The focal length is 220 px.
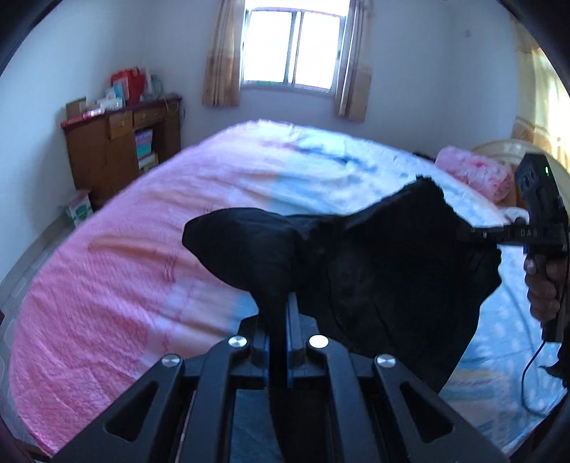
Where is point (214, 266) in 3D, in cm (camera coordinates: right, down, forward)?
(-3.8, 1.4, 12.7)

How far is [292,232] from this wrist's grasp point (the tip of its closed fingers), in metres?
0.044

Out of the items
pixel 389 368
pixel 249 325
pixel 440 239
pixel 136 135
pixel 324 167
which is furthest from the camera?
pixel 136 135

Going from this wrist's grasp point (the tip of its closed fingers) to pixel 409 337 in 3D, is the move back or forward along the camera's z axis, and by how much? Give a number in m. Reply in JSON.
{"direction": "forward", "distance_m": 0.024}

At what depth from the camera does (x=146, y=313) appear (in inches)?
6.76

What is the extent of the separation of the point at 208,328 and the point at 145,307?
0.222ft

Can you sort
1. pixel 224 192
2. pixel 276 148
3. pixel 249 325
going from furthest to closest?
pixel 276 148 → pixel 224 192 → pixel 249 325

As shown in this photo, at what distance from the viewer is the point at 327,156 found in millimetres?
696

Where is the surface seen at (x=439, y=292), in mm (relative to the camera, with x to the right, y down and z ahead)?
(166, 50, 175)

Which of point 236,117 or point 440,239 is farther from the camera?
point 236,117

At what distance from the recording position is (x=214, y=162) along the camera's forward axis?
0.431 m

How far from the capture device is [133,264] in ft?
0.684

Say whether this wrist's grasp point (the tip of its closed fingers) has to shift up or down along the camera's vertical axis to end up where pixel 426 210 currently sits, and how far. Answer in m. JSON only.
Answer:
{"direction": "up", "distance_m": 0.070}

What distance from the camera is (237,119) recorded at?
6.435 ft

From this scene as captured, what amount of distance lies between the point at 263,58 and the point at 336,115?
3.204 ft

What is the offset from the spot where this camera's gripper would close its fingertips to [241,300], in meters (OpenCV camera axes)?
(-0.037, 0.021, 0.081)

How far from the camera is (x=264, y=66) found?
5.524ft

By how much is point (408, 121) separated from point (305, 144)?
1838 millimetres

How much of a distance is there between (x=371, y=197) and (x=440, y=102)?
2.387 m

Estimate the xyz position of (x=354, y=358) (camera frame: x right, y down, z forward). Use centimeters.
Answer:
(2.8, 4.2, 6.8)

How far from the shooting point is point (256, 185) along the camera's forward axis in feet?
1.277

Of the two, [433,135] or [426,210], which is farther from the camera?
[433,135]

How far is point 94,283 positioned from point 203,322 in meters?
0.140

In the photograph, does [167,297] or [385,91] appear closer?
[167,297]

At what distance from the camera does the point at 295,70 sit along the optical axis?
65.99 inches

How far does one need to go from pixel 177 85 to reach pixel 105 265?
244.5 cm

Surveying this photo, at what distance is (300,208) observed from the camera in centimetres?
36.5
